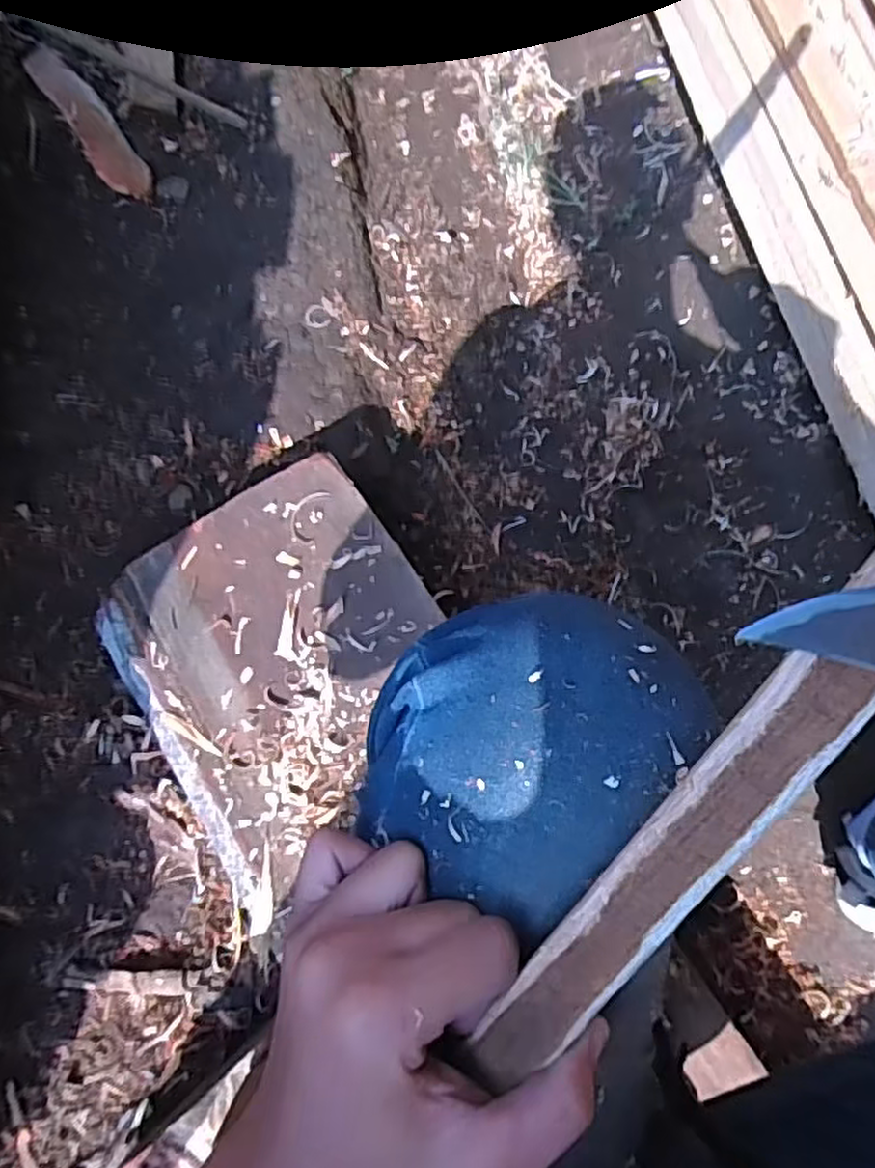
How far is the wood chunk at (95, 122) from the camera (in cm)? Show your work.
Opposite edges: (35, 46), (142, 200)
True size ≈ 24.2 cm
Size in pixels = √((142 − 35)² + (200 − 46)²) = 188 px
Focal length ≈ 710 px
Depth = focal length × true size / size in pixels = 710 × 24.2 / 188 = 91.4 cm
